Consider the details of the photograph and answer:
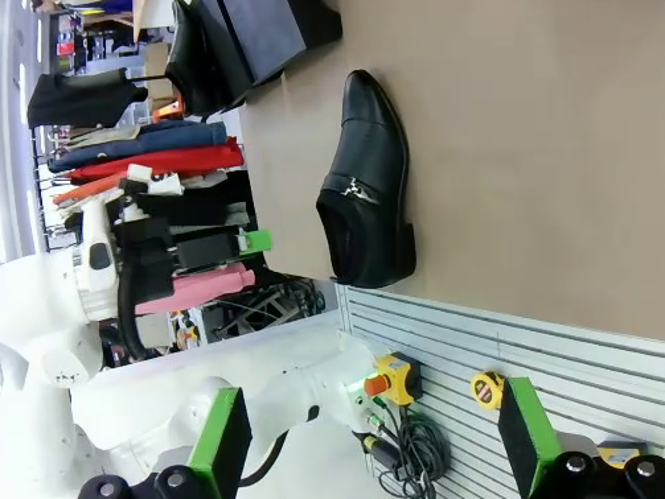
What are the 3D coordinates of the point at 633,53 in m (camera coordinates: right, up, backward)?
(0.222, 0.149, -0.287)

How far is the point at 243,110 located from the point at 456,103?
2.285 ft

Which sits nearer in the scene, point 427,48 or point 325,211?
point 427,48

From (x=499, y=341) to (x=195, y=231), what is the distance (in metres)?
1.51

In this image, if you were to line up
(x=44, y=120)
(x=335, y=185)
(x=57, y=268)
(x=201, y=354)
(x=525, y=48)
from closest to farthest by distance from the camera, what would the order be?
(x=525, y=48) → (x=57, y=268) → (x=335, y=185) → (x=44, y=120) → (x=201, y=354)

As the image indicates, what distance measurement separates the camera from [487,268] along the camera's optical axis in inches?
19.12

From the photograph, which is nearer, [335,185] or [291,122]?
[335,185]

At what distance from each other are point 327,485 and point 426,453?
2.404 feet

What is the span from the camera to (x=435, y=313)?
0.81 metres

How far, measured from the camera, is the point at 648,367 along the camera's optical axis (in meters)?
0.46

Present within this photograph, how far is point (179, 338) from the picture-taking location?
3743 mm

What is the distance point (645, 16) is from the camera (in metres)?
0.27

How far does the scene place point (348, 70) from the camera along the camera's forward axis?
64.5 cm

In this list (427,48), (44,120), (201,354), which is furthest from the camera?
(201,354)

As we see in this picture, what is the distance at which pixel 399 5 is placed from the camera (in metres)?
0.52

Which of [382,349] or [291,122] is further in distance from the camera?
[382,349]

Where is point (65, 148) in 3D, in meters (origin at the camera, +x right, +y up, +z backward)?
(-1.108, 0.416, -1.741)

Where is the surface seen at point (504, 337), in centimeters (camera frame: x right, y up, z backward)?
(25.5, -13.1, -67.3)

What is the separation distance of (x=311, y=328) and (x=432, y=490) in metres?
1.42

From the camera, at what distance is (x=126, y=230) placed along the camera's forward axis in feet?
1.61

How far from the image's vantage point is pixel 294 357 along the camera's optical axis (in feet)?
6.97

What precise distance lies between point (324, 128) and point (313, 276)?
0.28 metres

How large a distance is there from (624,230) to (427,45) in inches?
11.56
